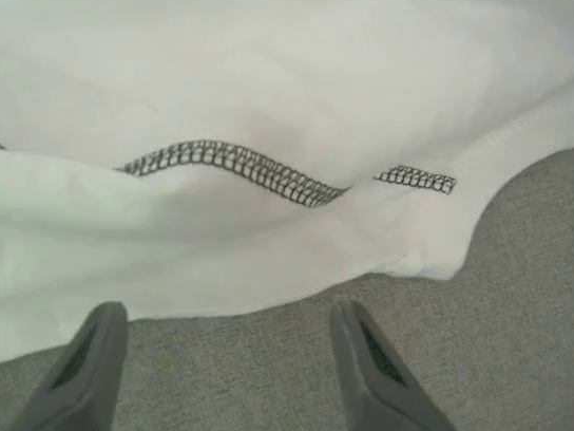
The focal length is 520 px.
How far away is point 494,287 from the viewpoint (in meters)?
0.19

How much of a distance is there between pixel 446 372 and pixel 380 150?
0.264 ft

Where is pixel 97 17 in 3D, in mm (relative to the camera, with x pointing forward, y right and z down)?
(167, -62, -65)

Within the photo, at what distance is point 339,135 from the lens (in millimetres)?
173

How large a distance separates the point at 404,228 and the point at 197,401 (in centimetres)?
9.3

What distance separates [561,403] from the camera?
197mm

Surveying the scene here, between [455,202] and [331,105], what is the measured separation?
0.06 m

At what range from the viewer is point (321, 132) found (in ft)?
0.56

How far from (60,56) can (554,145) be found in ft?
0.61

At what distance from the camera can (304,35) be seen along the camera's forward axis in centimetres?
18.0

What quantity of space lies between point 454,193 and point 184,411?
12.3 centimetres

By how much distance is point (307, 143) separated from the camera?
0.554ft

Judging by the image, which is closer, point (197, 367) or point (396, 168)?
point (197, 367)

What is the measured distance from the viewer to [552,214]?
0.682ft

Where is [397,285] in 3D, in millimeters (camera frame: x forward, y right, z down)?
(185, 38, 25)

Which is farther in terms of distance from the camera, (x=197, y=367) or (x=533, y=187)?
(x=533, y=187)

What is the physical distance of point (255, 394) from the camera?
15.9cm

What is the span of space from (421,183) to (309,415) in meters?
0.09

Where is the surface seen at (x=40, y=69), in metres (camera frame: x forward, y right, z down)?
(0.160, -0.078, -0.046)

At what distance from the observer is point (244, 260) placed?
0.17 meters

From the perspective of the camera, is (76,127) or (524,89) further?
(524,89)
